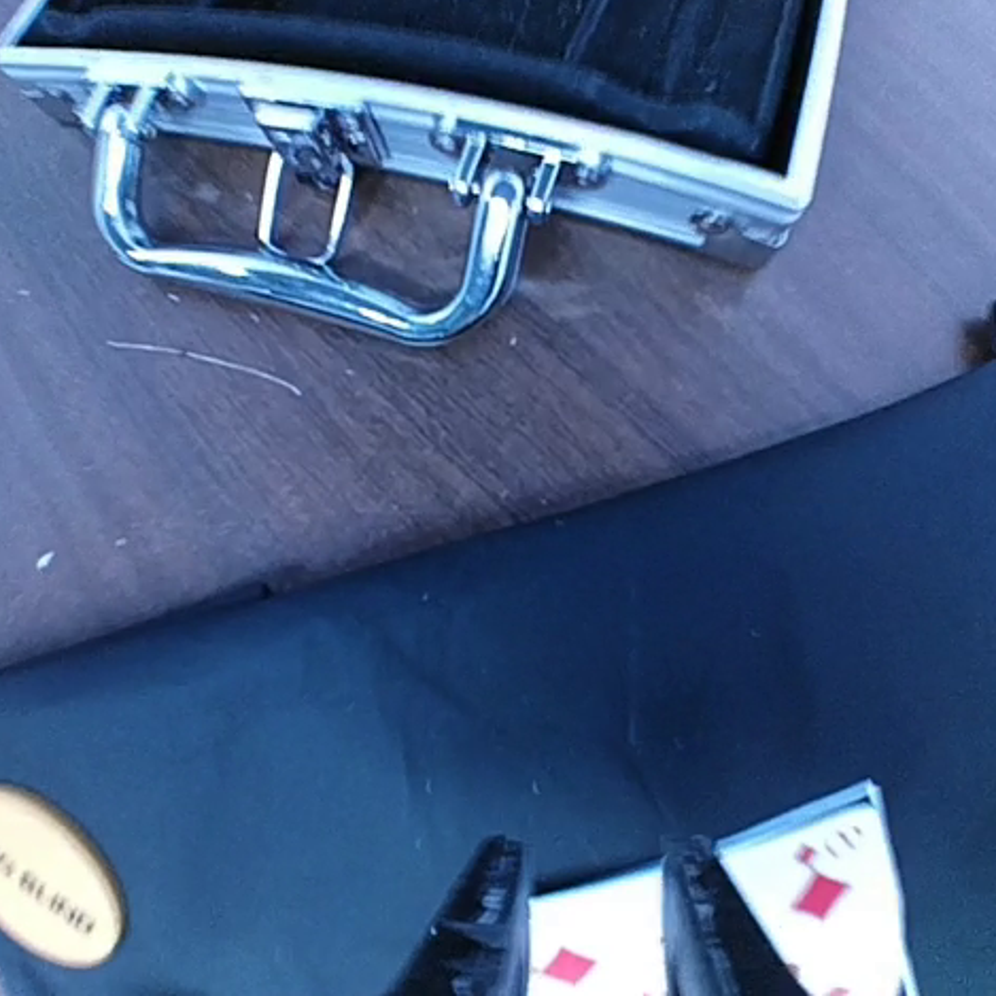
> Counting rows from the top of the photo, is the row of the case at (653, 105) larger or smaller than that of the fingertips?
The row number is smaller for the case at (653, 105).
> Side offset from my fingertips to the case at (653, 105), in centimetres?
Just about 1.1 cm to the right.
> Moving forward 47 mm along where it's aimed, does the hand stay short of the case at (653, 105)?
yes
